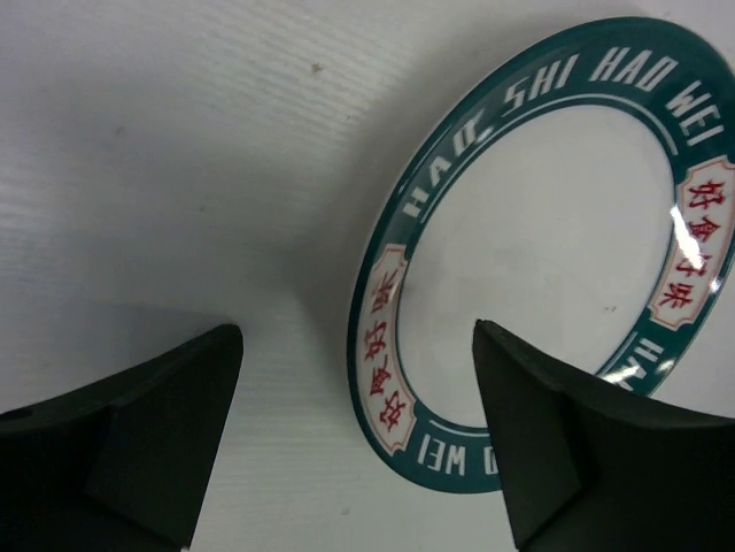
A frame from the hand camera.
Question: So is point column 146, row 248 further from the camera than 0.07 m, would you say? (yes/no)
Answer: Yes

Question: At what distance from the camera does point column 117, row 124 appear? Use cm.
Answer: About 11.3 cm

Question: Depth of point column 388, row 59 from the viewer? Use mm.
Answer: About 136 mm

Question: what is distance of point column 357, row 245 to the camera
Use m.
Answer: About 0.155 m

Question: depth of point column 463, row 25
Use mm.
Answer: About 141 mm

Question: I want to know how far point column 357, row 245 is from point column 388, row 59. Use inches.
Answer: About 2.3 in

